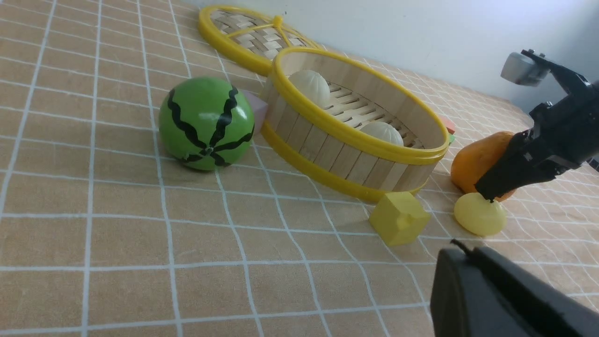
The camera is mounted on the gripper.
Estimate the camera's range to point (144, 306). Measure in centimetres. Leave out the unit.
24.0
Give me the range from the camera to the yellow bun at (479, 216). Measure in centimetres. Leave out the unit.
44.5
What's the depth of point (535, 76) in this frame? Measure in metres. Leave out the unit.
0.387
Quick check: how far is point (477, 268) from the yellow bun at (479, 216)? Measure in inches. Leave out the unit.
14.7
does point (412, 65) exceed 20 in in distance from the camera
yep
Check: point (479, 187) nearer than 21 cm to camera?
nope
